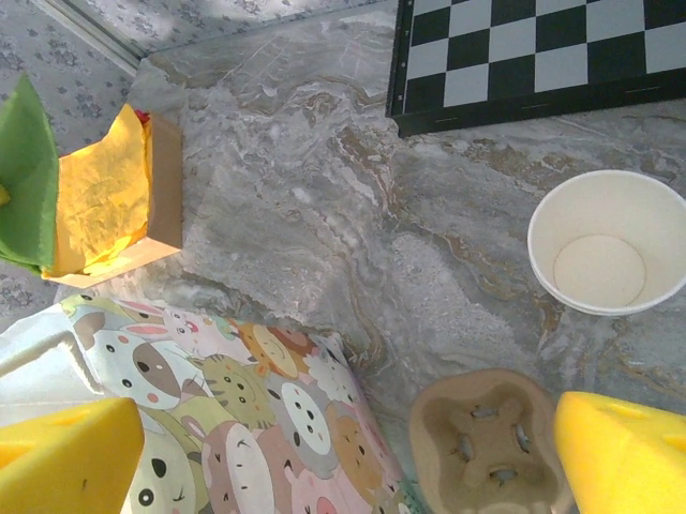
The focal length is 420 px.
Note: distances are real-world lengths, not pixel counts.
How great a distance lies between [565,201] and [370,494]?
0.763 ft

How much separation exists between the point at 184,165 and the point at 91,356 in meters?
0.492

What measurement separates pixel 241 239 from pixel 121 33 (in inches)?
20.28

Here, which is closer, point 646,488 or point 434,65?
point 646,488

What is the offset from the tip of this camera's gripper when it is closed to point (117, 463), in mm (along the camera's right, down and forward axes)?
(-48, 7, -8)

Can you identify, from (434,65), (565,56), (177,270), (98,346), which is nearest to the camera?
(98,346)

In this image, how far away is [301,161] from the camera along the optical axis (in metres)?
0.512

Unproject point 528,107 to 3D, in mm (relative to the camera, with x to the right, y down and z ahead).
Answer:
(167, -136, 376)

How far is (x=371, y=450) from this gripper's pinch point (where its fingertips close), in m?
0.243

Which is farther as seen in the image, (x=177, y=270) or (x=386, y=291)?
(x=177, y=270)

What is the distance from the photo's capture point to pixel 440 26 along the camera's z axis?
1.388ft

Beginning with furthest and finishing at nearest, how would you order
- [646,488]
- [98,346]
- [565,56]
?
[565,56], [98,346], [646,488]

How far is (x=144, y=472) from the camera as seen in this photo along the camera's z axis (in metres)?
0.151

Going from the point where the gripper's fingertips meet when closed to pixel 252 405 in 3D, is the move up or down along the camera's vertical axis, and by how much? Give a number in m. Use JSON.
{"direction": "down", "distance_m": 0.046}

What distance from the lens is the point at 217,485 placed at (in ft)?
0.567

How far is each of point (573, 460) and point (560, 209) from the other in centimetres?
22.9

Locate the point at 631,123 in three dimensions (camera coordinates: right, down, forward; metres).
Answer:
(0.246, -0.115, 0.354)

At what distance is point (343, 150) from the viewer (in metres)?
0.487

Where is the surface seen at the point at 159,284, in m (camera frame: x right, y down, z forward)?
(-0.252, 0.037, 0.568)

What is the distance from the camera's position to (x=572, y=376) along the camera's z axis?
12.73 inches

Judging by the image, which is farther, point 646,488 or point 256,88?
point 256,88

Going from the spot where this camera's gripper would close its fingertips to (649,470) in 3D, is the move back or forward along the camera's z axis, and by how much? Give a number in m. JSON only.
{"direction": "back", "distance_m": 0.026}

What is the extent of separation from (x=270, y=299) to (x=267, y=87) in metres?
0.303

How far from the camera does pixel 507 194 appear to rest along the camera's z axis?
15.21 inches

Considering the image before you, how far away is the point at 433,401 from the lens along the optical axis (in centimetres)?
32.3

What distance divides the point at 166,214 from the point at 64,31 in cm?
42.3

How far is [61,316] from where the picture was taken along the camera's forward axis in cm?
19.1
